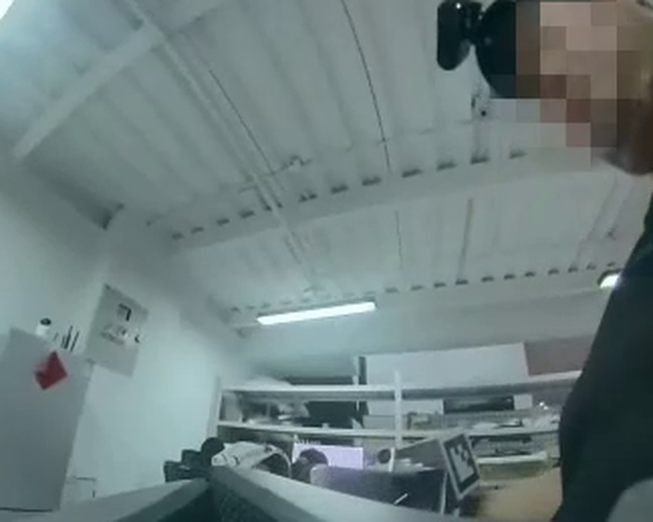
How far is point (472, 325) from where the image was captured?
137.07 inches

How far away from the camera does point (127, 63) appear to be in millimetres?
1158

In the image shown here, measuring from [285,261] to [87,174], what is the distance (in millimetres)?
1808

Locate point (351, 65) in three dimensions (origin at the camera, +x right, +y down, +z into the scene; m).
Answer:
(0.183, -1.002, 1.567)

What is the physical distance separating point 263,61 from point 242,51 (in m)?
0.11

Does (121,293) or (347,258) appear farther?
(347,258)

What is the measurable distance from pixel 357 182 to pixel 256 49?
106.9 cm

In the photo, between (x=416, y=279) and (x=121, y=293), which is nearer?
(x=121, y=293)

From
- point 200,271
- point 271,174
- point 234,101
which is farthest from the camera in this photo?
point 200,271

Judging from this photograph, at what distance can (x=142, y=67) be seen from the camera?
133.9 cm

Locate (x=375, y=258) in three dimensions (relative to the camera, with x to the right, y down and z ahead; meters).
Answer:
(0.444, -0.021, 2.921)

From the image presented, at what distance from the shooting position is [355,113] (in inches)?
70.80

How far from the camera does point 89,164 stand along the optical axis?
1.70m

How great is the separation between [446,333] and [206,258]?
2723 millimetres

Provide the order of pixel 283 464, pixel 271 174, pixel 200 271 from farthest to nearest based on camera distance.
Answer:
pixel 200 271 > pixel 271 174 > pixel 283 464

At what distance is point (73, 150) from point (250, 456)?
2216mm

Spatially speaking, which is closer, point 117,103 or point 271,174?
point 117,103

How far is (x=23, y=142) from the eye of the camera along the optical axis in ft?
4.06

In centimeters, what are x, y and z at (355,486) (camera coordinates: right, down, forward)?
(3.6, 17.7, 21.5)

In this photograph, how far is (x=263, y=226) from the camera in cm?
226.9

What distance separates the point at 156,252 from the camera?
93.05 inches

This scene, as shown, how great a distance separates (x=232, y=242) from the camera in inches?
91.40

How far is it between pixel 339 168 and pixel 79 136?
1711 mm
